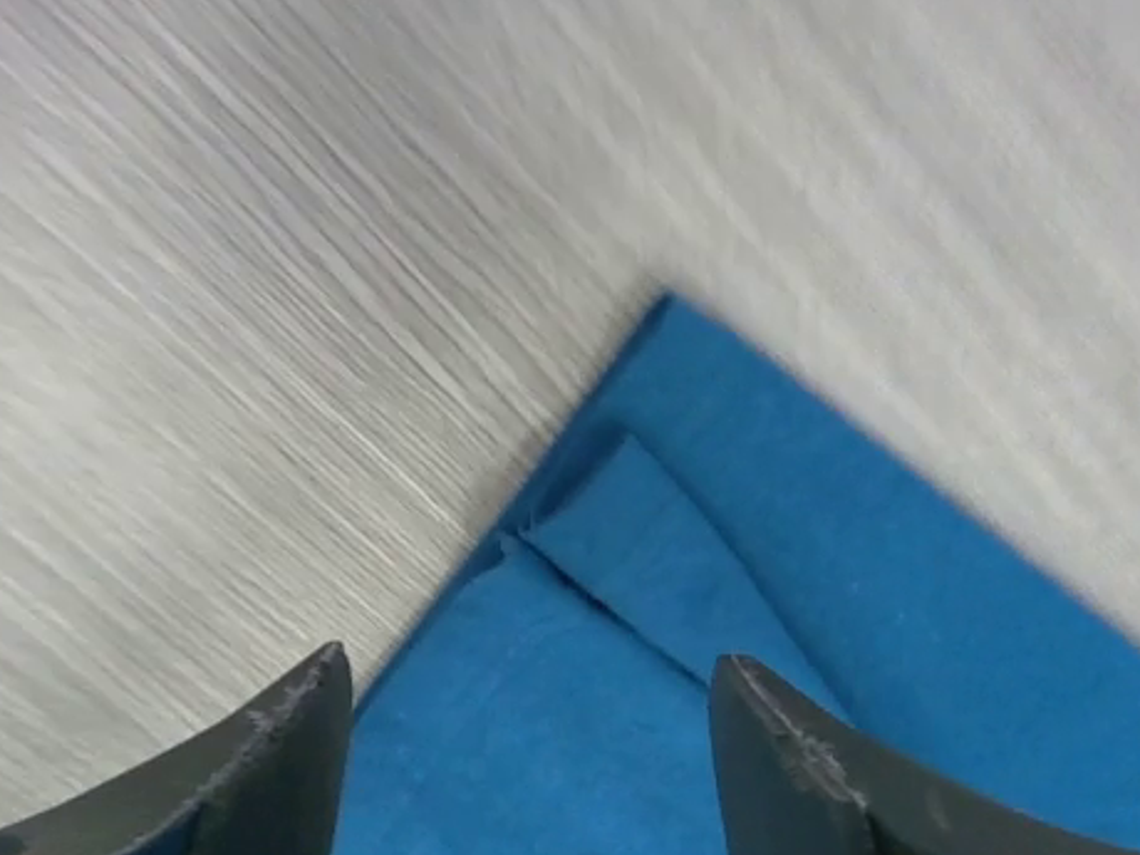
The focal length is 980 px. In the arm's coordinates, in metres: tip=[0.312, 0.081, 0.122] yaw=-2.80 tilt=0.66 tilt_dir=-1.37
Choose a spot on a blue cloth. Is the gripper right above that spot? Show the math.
Blue cloth: pixel (534, 833)
Where the gripper would land: (496, 533)
Offset right in the image ≈ 0.010 m
Offset up in the image ≈ -0.089 m
Image right, in the arm's axes = (cos(yaw), sin(yaw)) = (cos(-2.80), sin(-2.80)) = (-0.942, -0.335)
Image up, in the arm's axes = (-sin(yaw), cos(yaw)) = (0.335, -0.942)
Move = offset right · image right + offset up · image up = 0.010 · (-0.942, -0.335) + (-0.089) · (0.335, -0.942) = (-0.039, 0.080) m
Goal = tip + move = (0.312, 0.081) + (-0.039, 0.080) = (0.273, 0.161) m
Distance to move = √((-0.039)² + 0.080²) = 0.089 m
Lined up (within 0.02 m)? 0.089 ≥ 0.02, so no
